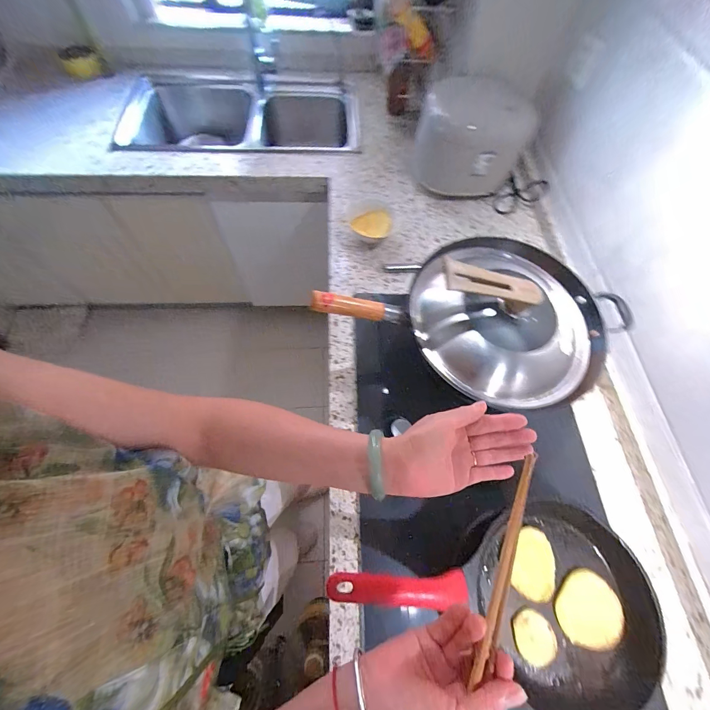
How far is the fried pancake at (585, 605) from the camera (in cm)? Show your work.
Edge pixels: (589, 570), (589, 650)
True size ≈ 11.4 cm
Size in pixels = 650 - 570 = 80 px
Focal length ≈ 320 px
Depth = focal length * true size / size in pixels = 320 * 11.4 / 80 = 45.6 cm
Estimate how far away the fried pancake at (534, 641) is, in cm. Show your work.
Edge pixels: (521, 609), (547, 666)
True size ≈ 8.5 cm
Size in pixels = sqrt((547 - 521)^2 + (666 - 609)^2) = 63 px
Depth = focal length * true size / size in pixels = 320 * 8.5 / 63 = 43.2 cm
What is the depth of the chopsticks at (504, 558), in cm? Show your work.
Edge pixels: (534, 453), (475, 688)
True size ≈ 20.8 cm
Size in pixels = sqrt((534 - 475)^2 + (688 - 453)^2) = 242 px
Depth = focal length * true size / size in pixels = 320 * 20.8 / 242 = 27.5 cm
